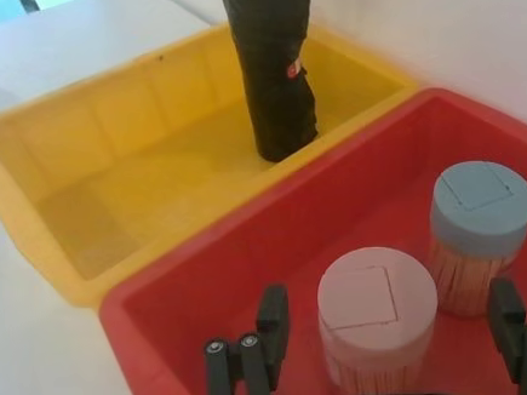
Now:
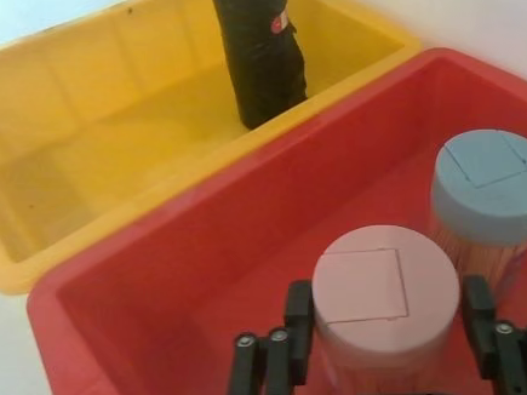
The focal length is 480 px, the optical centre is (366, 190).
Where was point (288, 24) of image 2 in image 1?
[301, 68]
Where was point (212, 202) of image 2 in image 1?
[245, 227]
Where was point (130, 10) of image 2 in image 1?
[160, 57]
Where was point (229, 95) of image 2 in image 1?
[246, 129]
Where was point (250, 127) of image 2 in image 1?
[267, 160]
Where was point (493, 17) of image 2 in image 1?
[480, 62]
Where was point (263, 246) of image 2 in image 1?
[284, 264]
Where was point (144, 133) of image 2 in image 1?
[172, 166]
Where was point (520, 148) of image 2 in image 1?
[503, 176]
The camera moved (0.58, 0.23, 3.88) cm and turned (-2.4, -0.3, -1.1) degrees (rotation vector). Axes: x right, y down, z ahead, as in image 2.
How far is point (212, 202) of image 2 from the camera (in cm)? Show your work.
Match in image 1: (245, 227)
Lens distortion: small
Corrected for the turn = (245, 227) rotated by (2.4, 0.3, 1.1) degrees = (247, 204)
Parallax in x = 247 - 212 = 35 px
Pixels from centre = 247 - 366 = -119 px
Depth = (focal length · move right - pixels from centre · move ahead) / parallax = (480 · 0.58 - (-119) · 3.88) / 35 = (278.4 - (-461.72)) / 35 = 740.12 / 35 = 21.1 cm
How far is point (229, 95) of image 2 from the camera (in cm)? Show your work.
Match in image 1: (246, 129)
Lens distortion: small
Corrected for the turn = (246, 129) rotated by (2.4, 0.3, 1.1) degrees = (249, 106)
Parallax in x = 249 - 229 = 20 px
Pixels from centre = 249 - 366 = -117 px
Depth = (focal length · move right - pixels from centre · move ahead) / parallax = (480 · 0.58 - (-117) · 3.88) / 20 = (278.4 - (-453.96)) / 20 = 732.36 / 20 = 36.6 cm
